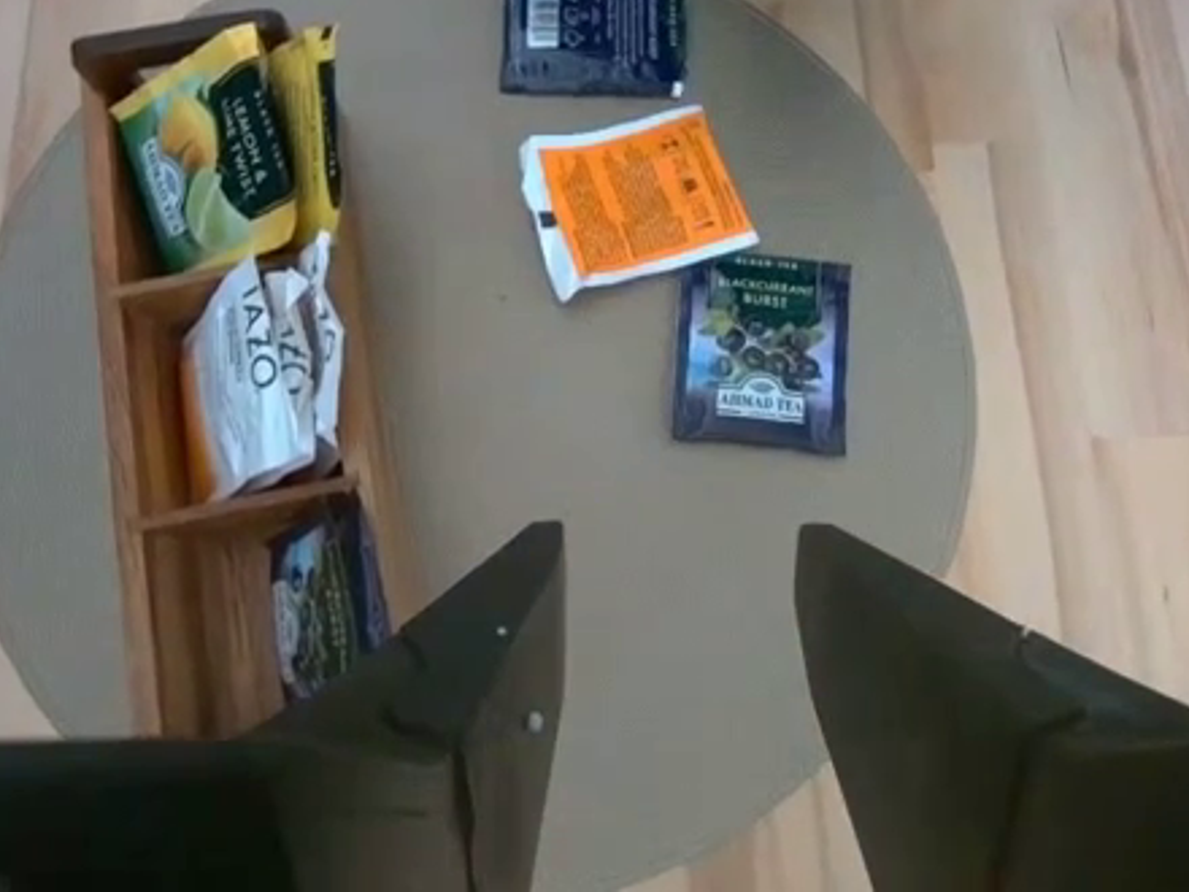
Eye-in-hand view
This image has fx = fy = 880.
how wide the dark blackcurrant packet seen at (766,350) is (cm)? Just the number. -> 6.3
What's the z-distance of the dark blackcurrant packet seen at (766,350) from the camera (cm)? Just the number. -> 32.6
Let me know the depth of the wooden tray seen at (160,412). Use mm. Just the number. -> 290
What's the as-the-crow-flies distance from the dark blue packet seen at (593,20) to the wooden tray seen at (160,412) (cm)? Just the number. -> 22.6
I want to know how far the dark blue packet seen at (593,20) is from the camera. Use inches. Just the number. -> 14.1
